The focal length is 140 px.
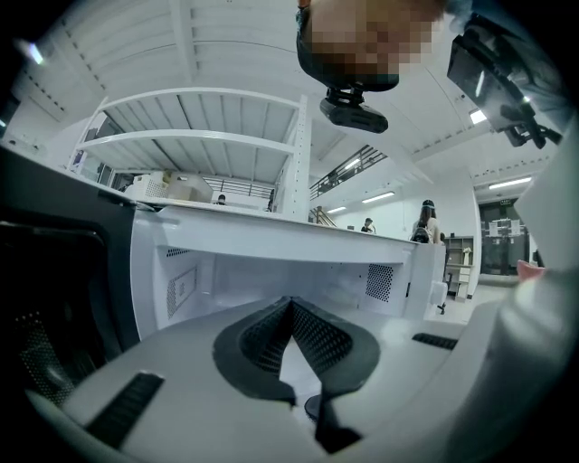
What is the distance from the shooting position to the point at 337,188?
4334mm

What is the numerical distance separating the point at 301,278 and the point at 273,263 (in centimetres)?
9.3

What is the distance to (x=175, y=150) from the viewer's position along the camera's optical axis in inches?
28.19

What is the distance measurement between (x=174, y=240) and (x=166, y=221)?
1.5 centimetres

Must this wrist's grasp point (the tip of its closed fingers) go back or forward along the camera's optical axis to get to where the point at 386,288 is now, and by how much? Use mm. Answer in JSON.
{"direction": "forward", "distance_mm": 66}

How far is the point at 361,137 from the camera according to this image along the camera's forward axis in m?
1.728

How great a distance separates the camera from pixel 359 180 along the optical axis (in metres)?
3.588

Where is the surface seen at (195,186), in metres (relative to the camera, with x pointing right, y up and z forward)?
(-0.641, 0.309, 0.805)

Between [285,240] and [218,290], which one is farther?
[218,290]

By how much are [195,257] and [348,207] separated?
5.490 meters

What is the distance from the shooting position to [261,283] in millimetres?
347

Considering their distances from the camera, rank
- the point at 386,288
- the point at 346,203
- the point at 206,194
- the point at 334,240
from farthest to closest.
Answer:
the point at 346,203
the point at 206,194
the point at 386,288
the point at 334,240

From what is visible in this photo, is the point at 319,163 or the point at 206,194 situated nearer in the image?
the point at 206,194

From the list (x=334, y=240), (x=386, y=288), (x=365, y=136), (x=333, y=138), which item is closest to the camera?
(x=334, y=240)

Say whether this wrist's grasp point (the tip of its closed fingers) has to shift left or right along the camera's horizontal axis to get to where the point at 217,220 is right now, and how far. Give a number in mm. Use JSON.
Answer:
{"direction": "left", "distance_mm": 59}

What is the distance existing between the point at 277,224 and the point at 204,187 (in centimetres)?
107.3

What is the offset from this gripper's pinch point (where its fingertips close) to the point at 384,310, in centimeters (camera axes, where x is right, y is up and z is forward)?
(14.0, -6.9, 5.9)

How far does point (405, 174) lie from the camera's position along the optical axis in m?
2.703

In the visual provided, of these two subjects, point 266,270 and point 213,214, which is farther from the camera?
point 266,270

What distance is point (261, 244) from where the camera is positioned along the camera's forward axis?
0.326 feet

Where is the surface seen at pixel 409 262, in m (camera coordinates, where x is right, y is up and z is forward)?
(0.181, -0.047, 0.165)

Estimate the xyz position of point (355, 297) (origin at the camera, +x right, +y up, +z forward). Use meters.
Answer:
(0.126, -0.126, 0.229)

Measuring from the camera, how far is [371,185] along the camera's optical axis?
3.601 m

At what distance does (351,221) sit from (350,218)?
0.124 m

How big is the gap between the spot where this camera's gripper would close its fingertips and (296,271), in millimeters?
268

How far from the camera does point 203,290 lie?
264 mm

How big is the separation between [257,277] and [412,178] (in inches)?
173.84
